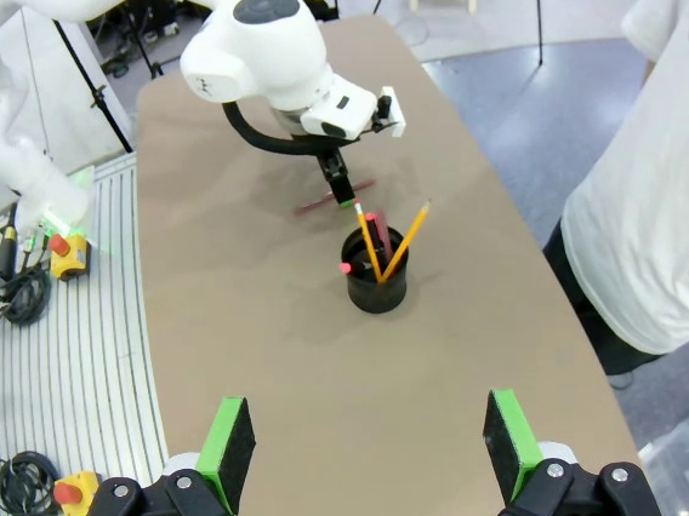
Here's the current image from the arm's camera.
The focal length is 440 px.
<question>How much farther than pixel (594,82) is pixel (161,15) from the camera?
(A) 44 centimetres
(B) 84 centimetres</question>
<answer>A</answer>
<question>Checking: how far is pixel (231,30) from my camera right now?
(A) 41 centimetres
(B) 23 centimetres
(C) 12 centimetres
(D) 7 centimetres</question>
<answer>A</answer>
<question>At what distance from the camera does pixel (341,193) appear?
(A) 63 centimetres
(B) 19 centimetres
(C) 28 centimetres
(D) 42 centimetres</question>
<answer>A</answer>
